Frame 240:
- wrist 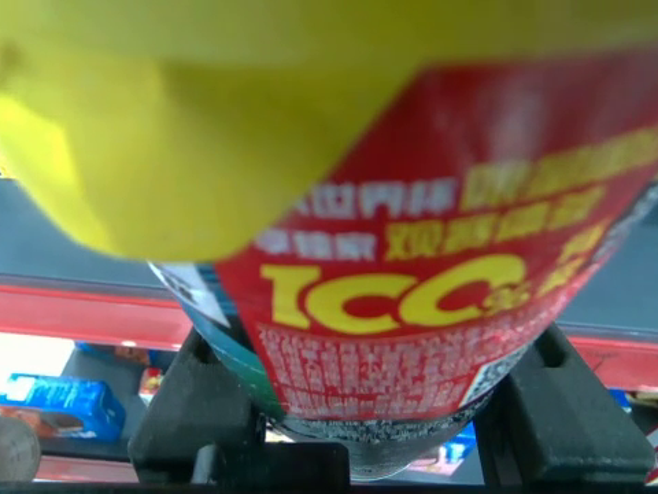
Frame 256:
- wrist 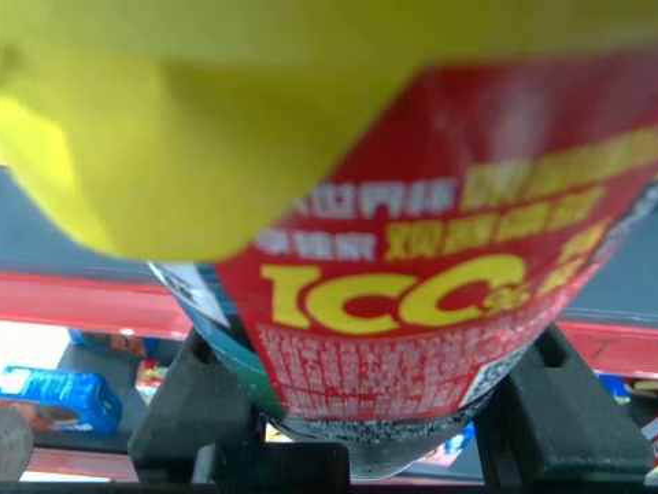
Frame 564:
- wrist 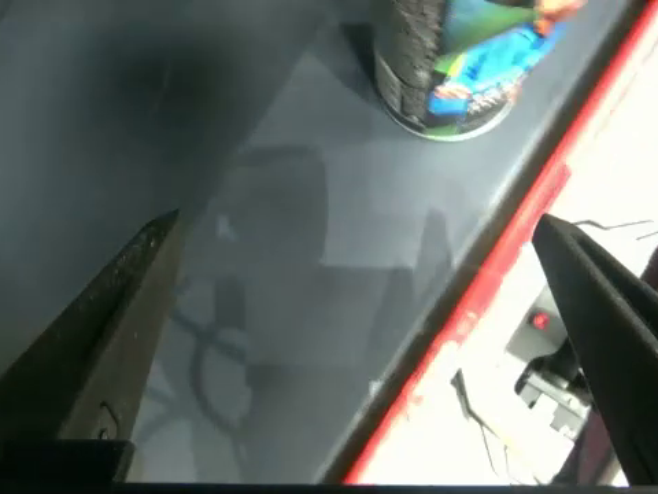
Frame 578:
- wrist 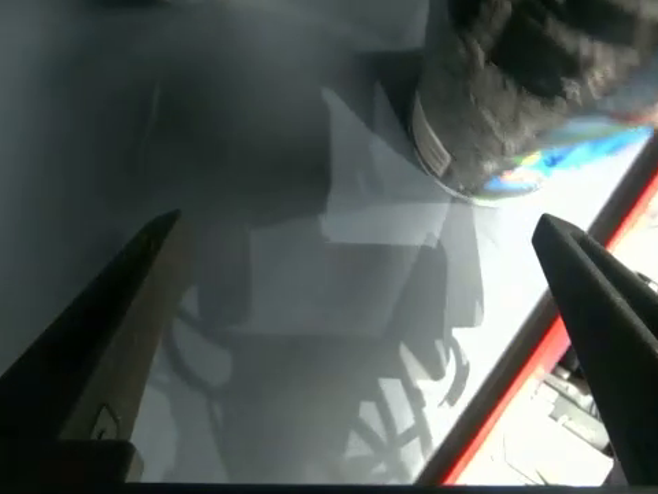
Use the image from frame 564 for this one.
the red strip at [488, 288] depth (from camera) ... 20 cm
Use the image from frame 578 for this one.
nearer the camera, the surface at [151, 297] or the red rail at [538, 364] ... The surface at [151, 297]
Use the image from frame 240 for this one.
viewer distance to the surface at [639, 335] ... 33 cm
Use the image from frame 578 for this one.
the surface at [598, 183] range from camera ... 17 cm
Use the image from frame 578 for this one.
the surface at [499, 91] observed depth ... 9 cm
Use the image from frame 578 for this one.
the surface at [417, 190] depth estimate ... 18 cm
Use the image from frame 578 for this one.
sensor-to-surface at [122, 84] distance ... 19 cm
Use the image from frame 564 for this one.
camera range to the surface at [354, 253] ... 21 cm
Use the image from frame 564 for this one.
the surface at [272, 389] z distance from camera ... 21 cm
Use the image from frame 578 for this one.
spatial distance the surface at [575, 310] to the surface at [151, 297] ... 10 cm
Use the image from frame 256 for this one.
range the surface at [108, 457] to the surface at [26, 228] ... 40 cm
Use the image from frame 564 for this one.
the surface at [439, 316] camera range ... 20 cm
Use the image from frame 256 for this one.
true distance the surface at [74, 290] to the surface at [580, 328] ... 36 cm
